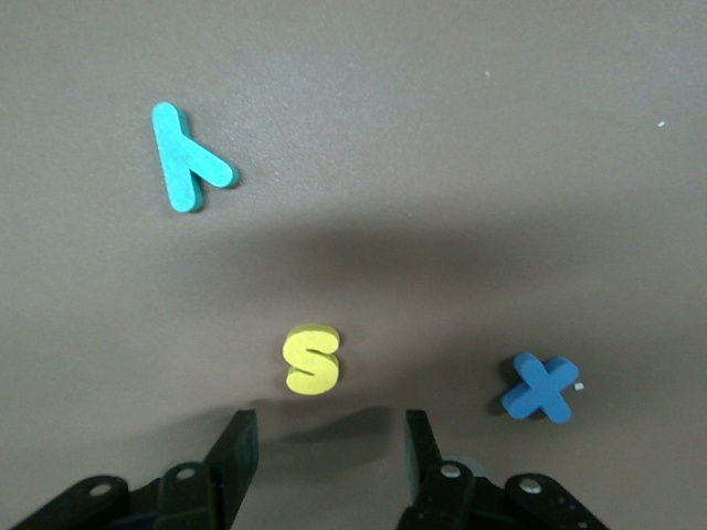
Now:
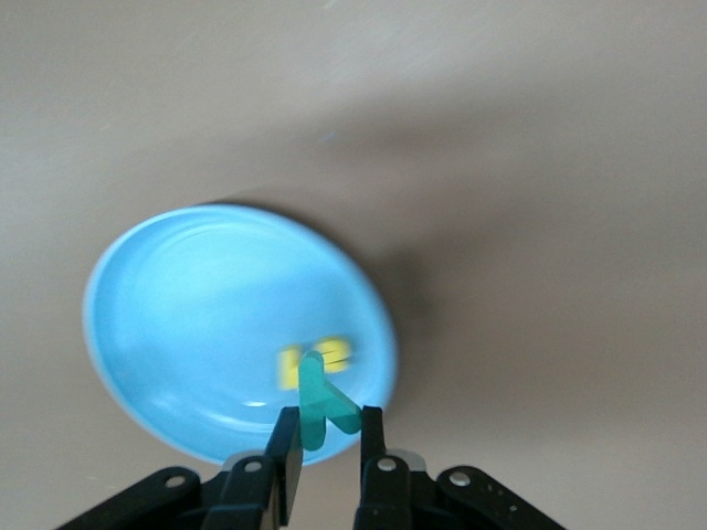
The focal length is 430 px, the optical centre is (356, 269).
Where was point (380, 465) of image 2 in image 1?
on the gripper
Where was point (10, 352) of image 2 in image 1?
out of view
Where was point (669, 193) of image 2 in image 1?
[26, 191]
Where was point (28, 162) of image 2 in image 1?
out of view
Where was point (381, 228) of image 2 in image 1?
out of view
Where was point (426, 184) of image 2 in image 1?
out of view
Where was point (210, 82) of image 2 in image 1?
out of view
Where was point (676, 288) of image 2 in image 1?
[88, 350]
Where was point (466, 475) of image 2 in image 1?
on the gripper
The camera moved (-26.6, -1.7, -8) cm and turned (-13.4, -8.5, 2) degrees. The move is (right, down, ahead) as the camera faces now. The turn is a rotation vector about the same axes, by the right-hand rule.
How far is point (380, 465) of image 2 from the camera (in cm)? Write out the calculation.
Match in image 1: it moves with the camera, so can't triangulate
Depth by eye ≈ 11.6 cm
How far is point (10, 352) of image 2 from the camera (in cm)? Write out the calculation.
Match in image 1: out of view, so can't triangulate
Depth by eye ≈ 32.3 cm
